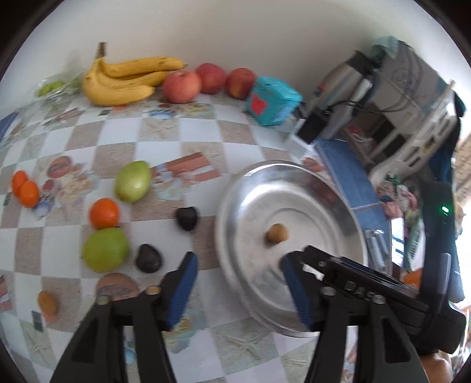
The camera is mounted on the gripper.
Should the photographer's focus distance for the orange seen at [103, 214] be set farther or nearer compared with that for the small brown fruit seen at [277, 234]? nearer
If the camera were pointing due south, would the small brown fruit seen at [277, 234] be east or west of the orange seen at [103, 214]? west
If the image were mirrored left-to-right, which side would the small brown fruit seen at [277, 234] be on relative to the orange seen at [103, 214], right or left? left
